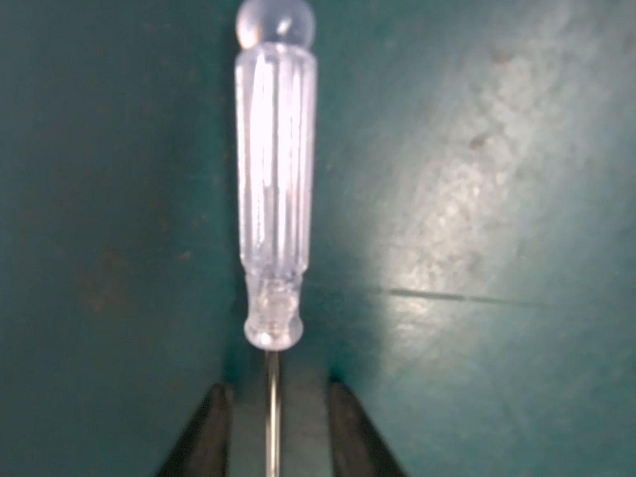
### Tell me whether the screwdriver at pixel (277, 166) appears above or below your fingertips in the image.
The screwdriver at pixel (277, 166) appears above the fingertips in the image.

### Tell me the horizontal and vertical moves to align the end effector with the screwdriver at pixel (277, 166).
0cm to the left and 7cm up should do it.

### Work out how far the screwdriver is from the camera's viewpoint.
Roughly 7cm from the viewpoint.

